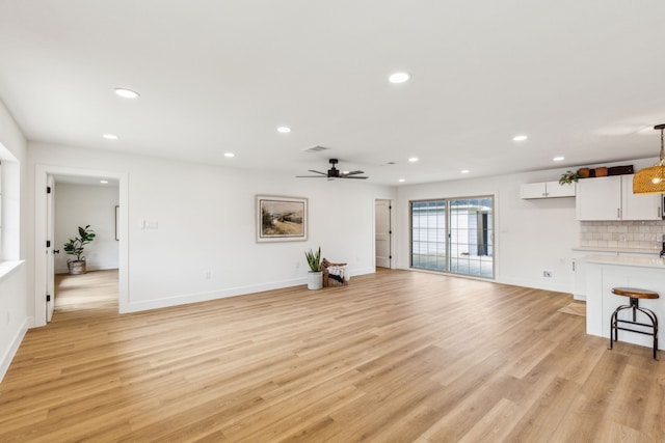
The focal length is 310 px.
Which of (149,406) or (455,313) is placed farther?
(455,313)

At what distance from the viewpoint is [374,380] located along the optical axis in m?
2.67

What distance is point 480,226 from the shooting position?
7.39 meters

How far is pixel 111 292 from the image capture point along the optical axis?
6.16 metres

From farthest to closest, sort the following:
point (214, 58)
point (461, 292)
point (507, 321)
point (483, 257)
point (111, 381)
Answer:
point (483, 257)
point (461, 292)
point (507, 321)
point (111, 381)
point (214, 58)

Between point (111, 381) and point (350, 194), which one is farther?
point (350, 194)

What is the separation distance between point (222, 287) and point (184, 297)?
0.67 metres

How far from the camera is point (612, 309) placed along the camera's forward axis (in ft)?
12.0

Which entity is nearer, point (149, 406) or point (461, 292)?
point (149, 406)

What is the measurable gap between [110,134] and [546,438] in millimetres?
4991

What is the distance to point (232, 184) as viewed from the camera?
5840 mm

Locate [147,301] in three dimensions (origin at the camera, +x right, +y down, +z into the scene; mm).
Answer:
(-2906, 1254, 4891)

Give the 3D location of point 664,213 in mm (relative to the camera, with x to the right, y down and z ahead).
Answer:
(5173, -130, 4863)

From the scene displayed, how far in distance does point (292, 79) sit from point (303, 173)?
4244mm

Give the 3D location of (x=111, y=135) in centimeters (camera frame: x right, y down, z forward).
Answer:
(-267, -104, 377)

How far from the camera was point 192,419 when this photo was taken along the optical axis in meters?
2.14

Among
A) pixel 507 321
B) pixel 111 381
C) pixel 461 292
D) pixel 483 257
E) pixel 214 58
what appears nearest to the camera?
pixel 214 58

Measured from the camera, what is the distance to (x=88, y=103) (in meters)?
2.78

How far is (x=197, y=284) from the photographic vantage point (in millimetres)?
5434

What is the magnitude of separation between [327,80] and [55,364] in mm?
3636

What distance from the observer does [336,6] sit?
1.53 metres

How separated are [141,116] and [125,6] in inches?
72.0

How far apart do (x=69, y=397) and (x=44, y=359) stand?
42.0 inches
